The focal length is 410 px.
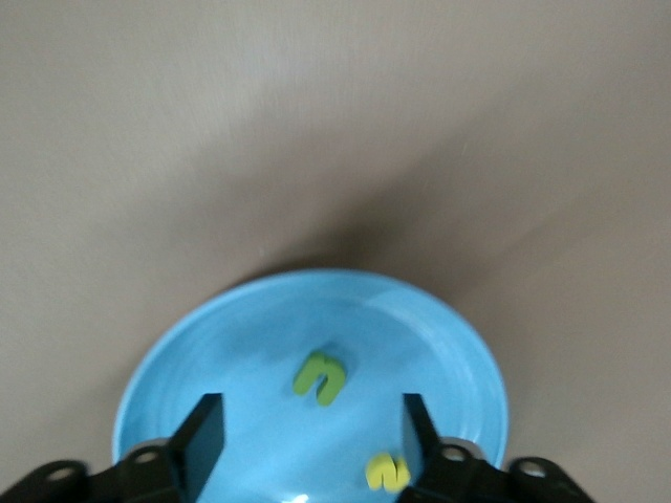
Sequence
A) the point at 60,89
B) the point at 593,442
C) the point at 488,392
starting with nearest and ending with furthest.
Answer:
1. the point at 60,89
2. the point at 488,392
3. the point at 593,442

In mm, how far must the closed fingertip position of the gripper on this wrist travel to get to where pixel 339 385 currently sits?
50

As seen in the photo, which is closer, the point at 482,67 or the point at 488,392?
the point at 482,67

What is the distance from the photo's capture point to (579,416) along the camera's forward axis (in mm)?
253

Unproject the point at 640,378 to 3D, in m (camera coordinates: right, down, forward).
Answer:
(0.188, 0.077, 0.251)

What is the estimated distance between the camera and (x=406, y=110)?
0.625 feet

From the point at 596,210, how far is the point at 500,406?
0.12 metres

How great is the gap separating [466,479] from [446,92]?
0.529 ft

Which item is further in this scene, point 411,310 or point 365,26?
point 411,310

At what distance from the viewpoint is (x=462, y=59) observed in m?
0.19

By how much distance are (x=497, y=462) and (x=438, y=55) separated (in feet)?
0.69

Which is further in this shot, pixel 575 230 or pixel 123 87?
pixel 575 230

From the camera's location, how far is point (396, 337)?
0.698ft

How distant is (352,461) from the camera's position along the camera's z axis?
0.765 ft

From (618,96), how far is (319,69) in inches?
5.88

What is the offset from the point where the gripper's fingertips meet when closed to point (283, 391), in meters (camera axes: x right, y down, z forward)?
(-0.019, 0.010, 0.051)

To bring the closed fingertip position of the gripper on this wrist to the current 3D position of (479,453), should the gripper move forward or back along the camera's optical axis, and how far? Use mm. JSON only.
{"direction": "back", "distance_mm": 52}

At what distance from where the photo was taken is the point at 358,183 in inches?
7.75

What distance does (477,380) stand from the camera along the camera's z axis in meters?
0.21

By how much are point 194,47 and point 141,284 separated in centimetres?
11.2

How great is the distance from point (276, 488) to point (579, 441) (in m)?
0.19

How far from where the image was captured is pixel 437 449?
0.12 metres

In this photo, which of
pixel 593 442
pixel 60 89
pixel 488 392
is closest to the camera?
pixel 60 89

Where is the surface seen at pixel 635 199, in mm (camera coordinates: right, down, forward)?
(160, -30, 217)

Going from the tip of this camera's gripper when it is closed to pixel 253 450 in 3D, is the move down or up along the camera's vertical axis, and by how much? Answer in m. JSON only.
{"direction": "down", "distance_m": 0.045}

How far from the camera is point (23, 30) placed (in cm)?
16.4

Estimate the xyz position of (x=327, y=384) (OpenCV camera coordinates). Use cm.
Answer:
(-0.6, 6.7, 21.2)
